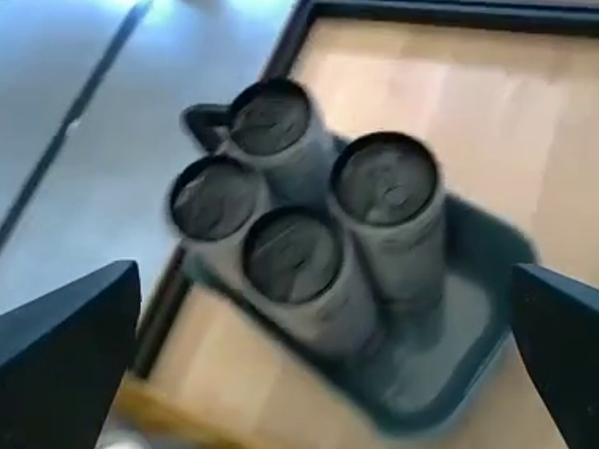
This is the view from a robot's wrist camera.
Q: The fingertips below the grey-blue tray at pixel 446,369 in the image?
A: no
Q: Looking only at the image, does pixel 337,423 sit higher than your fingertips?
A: no
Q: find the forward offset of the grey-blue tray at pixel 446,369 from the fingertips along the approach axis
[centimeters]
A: 19.5cm
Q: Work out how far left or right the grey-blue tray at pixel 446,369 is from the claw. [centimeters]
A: 11.6cm to the right
